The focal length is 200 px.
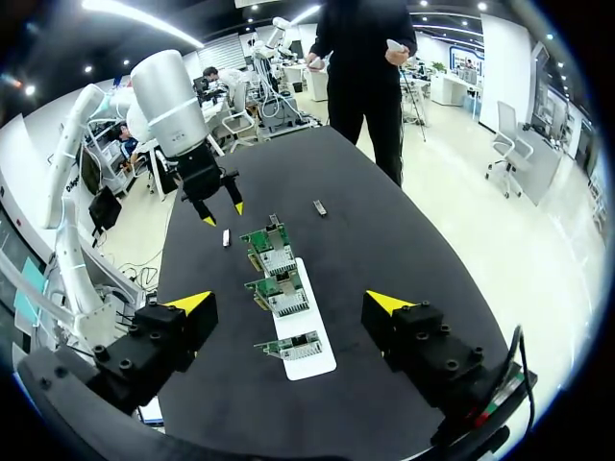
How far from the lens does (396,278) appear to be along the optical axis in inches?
13.19

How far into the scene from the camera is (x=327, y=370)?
0.256m

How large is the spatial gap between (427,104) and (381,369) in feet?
15.336

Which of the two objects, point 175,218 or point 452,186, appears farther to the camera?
point 452,186

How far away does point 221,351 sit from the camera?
0.989 feet

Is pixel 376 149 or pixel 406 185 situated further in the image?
pixel 406 185

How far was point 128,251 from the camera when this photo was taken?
1.743m

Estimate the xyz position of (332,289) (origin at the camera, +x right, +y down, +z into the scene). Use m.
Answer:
(0.065, 0.118, 0.350)

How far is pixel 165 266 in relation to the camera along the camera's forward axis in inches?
18.21

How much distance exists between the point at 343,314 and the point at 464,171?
2237mm

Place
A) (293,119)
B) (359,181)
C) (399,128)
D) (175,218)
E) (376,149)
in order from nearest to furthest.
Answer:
1. (359,181)
2. (175,218)
3. (399,128)
4. (376,149)
5. (293,119)

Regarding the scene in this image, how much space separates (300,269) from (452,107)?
5015mm

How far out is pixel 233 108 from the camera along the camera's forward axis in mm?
2105

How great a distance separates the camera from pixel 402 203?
44.8cm

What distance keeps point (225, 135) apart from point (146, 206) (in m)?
1.459

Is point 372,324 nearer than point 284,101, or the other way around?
point 372,324

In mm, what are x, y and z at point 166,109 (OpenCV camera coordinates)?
(-202, -179, 233)

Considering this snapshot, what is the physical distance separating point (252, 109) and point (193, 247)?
279.0 centimetres

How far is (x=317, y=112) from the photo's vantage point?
3096 millimetres

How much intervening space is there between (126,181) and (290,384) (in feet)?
12.806

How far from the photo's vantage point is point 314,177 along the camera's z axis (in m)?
0.575

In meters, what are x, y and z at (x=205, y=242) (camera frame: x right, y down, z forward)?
(-0.236, 0.047, 0.492)

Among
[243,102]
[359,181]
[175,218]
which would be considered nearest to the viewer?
[359,181]
